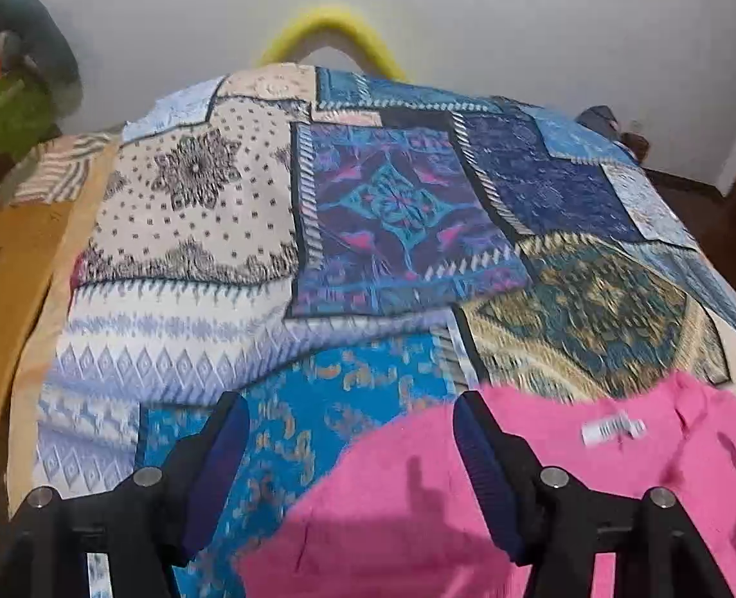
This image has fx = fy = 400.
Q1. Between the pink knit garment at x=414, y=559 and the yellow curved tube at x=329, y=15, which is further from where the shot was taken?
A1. the yellow curved tube

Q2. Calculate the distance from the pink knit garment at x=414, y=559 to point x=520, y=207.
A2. 360 millimetres

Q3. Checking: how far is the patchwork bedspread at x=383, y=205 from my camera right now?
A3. 375 millimetres

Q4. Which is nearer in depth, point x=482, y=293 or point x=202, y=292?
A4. point x=482, y=293

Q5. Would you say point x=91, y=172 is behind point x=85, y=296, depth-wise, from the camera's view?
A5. yep

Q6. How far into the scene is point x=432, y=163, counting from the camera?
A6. 426 millimetres

